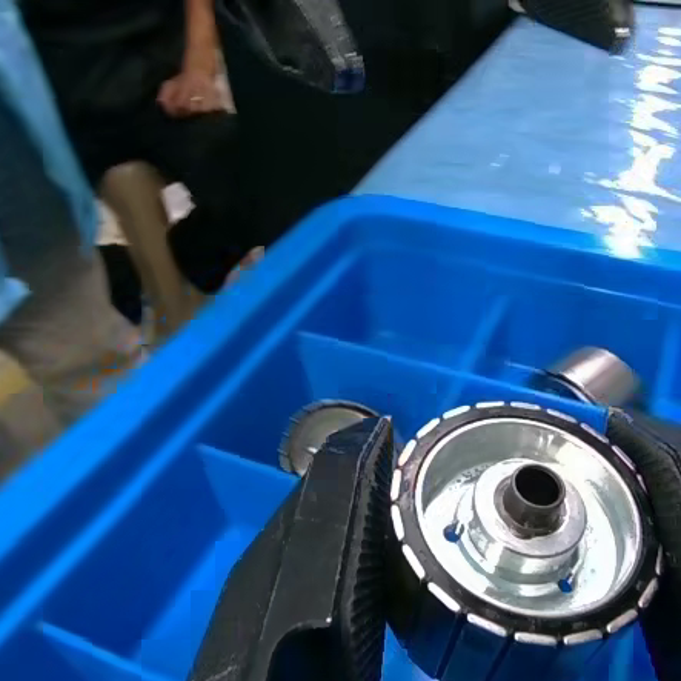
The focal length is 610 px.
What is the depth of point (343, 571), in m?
0.064
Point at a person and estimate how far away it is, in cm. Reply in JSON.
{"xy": [177, 91], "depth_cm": 90.7}
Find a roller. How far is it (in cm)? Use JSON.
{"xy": [523, 517], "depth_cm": 7.2}
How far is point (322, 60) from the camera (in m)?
0.117
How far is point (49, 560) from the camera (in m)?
0.119
